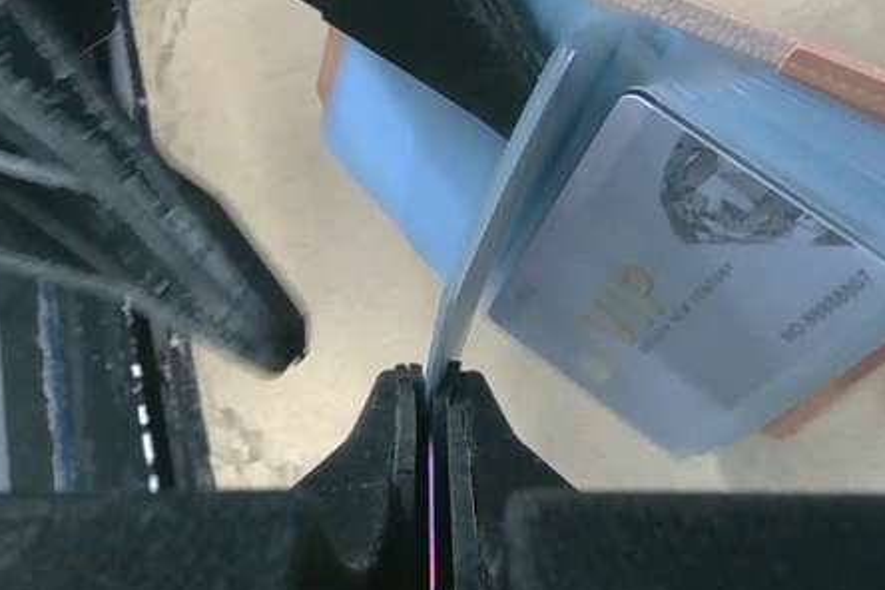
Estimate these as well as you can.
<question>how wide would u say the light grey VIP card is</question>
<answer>That'd be about 49 mm.</answer>
